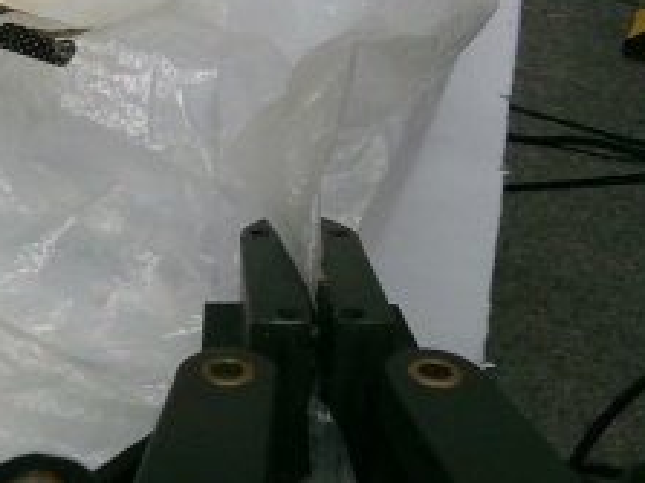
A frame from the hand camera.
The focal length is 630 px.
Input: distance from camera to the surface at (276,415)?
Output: 6.5 centimeters
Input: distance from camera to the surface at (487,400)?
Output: 6.8 centimeters
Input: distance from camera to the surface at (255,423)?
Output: 6.2 centimeters
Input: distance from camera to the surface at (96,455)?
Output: 11.2 centimeters
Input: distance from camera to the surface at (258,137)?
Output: 14.7 centimeters
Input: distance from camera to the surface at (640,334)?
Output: 93.9 centimeters
